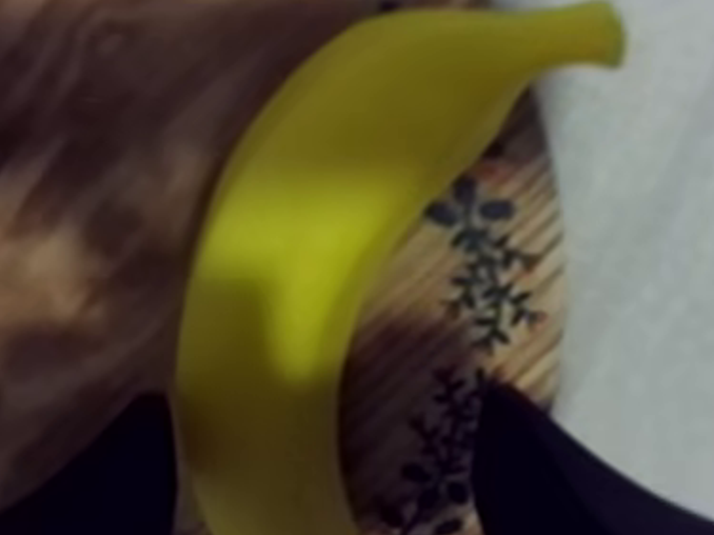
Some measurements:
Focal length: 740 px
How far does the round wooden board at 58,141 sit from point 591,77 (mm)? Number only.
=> 130
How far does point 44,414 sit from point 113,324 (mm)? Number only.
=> 32
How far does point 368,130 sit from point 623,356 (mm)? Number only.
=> 114
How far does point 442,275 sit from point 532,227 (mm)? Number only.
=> 24
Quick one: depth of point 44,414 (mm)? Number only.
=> 174
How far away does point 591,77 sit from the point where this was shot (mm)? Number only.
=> 175
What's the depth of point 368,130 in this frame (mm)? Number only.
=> 126
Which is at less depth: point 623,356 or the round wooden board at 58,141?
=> round wooden board at 58,141
